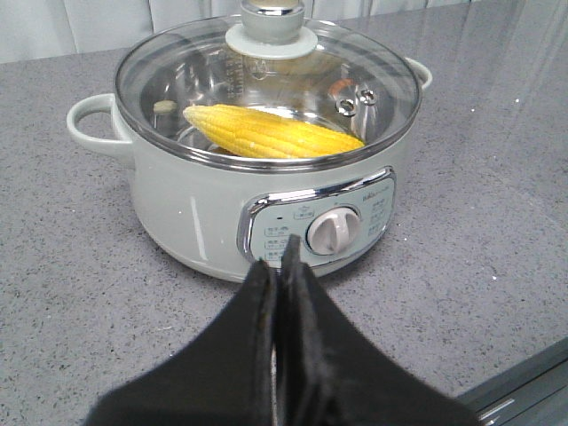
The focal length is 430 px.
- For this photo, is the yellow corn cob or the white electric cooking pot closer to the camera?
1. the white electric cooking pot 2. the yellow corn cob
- 1. the white electric cooking pot
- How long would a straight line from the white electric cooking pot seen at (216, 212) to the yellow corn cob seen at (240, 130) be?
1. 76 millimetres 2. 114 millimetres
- 2. 114 millimetres
